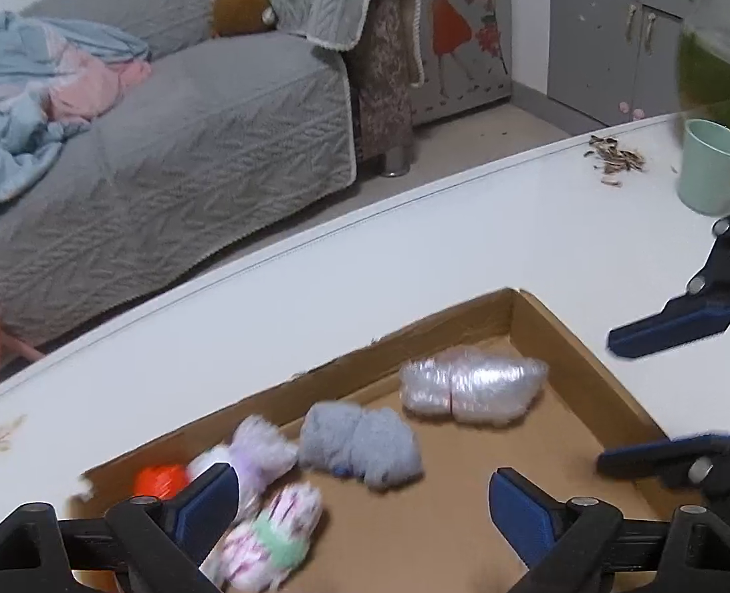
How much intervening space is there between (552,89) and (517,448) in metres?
1.404

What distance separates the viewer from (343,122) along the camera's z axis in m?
1.056

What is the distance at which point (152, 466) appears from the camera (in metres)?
0.265

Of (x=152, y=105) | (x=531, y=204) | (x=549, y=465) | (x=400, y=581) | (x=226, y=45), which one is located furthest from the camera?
(x=226, y=45)

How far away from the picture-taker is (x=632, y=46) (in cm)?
105.9

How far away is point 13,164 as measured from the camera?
802 millimetres

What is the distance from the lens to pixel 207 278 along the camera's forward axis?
0.431 meters

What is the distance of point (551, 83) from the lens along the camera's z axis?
1.368m

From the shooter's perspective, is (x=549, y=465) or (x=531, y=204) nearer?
(x=549, y=465)

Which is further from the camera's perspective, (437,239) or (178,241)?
(178,241)

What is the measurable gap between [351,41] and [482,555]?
0.976m

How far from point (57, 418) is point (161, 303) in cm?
13.6

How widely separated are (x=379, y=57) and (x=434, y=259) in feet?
2.646

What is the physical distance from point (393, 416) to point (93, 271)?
897 mm

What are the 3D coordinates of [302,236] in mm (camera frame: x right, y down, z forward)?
(-56, -55, 454)

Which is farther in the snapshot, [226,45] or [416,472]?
[226,45]

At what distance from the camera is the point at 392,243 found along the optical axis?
0.433m

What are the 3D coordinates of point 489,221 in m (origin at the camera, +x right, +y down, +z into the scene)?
(0.111, -0.069, 0.443)

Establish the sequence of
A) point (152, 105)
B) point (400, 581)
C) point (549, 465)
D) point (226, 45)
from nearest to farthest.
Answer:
point (400, 581) < point (549, 465) < point (152, 105) < point (226, 45)

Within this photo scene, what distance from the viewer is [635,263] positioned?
15.37 inches

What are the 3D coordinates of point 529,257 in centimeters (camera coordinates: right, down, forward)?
(13.6, -3.5, 40.5)

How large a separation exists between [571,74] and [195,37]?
1.050 m

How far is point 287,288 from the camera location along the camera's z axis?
409 mm
